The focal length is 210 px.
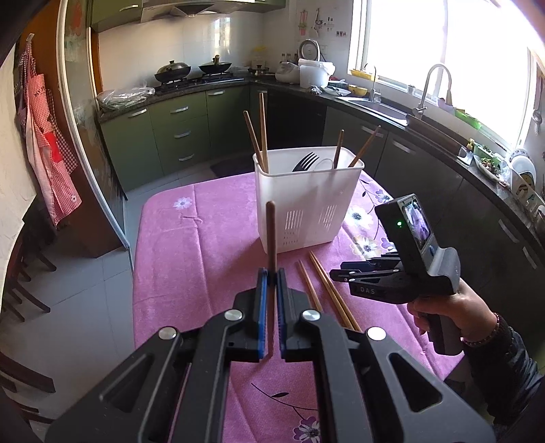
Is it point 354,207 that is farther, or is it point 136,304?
point 354,207

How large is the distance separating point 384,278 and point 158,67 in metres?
2.226

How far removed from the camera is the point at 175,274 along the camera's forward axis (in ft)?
1.020

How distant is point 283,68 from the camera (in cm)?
128.9

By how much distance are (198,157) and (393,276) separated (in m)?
1.860

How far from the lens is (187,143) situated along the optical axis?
1.595 m

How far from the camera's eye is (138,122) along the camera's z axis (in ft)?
3.999

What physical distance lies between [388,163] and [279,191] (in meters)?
0.859

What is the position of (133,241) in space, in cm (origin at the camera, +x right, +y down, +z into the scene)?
(-96.4, 12.4, 124.7)

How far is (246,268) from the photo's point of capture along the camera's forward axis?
326 mm

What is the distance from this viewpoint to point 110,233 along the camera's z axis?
1062 millimetres

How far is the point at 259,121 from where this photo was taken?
167.2cm

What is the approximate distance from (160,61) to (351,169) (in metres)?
2.109

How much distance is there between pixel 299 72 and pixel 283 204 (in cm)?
142.5

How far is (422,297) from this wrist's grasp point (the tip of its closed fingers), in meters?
0.170

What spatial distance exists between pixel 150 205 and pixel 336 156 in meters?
0.408

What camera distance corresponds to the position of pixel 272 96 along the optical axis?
4.479ft

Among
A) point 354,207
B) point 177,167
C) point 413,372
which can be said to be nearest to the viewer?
point 413,372

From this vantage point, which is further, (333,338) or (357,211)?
(357,211)

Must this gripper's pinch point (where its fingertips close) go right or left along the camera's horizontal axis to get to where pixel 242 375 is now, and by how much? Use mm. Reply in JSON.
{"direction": "left", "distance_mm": 34}

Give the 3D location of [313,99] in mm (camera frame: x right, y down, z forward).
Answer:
(256, -732, 1063)

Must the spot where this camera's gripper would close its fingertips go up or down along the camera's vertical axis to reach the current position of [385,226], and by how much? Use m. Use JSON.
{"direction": "up", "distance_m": 0.032}

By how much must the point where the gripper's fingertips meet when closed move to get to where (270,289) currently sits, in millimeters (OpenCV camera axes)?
(0, 5, -8)

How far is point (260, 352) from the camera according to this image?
6.8 centimetres

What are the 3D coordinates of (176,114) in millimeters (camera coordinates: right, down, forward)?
(-733, -858, 1370)

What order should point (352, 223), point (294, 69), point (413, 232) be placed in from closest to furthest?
point (413, 232), point (352, 223), point (294, 69)
